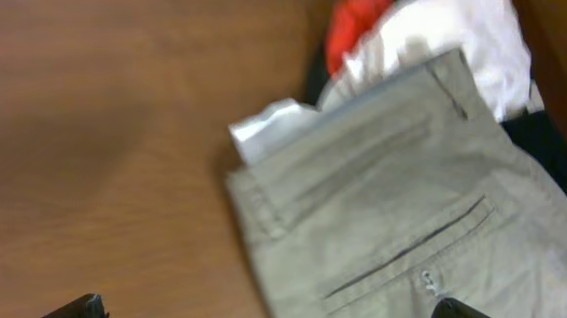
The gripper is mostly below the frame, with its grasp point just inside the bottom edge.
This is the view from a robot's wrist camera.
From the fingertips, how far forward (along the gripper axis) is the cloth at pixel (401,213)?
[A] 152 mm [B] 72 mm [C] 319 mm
A

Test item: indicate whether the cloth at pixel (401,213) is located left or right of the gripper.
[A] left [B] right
B

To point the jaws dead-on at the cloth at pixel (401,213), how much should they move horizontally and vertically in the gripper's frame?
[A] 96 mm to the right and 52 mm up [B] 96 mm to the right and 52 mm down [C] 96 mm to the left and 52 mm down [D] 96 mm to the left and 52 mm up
B

